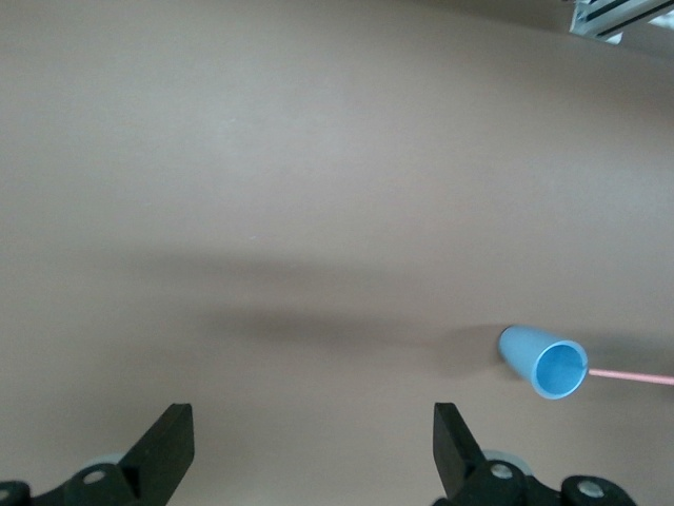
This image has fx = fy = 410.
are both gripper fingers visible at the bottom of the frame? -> Yes, both are visible.
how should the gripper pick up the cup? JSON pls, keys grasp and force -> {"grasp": "close the jaws across the sides of the cup", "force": "gentle, so it doesn't get squashed or roll away"}
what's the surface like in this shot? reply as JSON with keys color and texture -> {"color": "beige-grey", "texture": "smooth and plain"}
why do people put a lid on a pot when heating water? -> A lid traps heat and steam, so the water boils faster.
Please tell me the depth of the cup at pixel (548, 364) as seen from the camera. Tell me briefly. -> The estimated depth of the cup at pixel (548, 364) from the camera is 572mm.
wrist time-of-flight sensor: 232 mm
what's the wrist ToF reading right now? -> The wrist time-of-flight sensor reads 232 mm.
